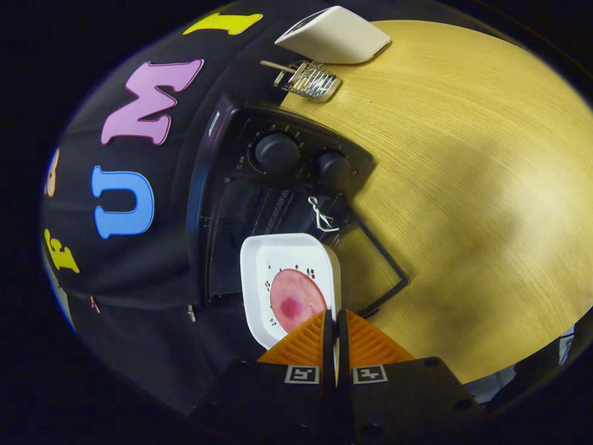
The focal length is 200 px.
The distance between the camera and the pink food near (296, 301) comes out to seven inches.
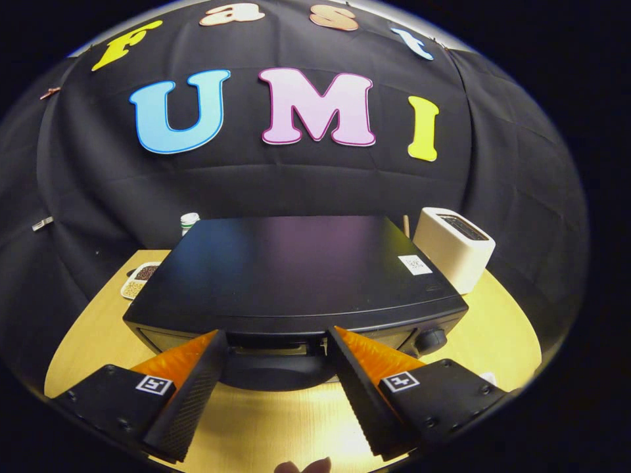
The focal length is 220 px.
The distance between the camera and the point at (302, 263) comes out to eight inches.
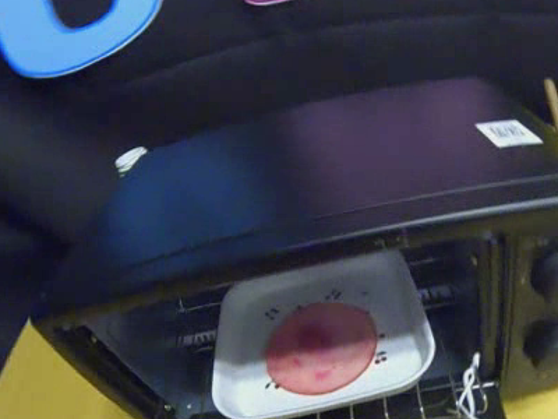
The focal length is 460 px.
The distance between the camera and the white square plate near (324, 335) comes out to twelve inches.
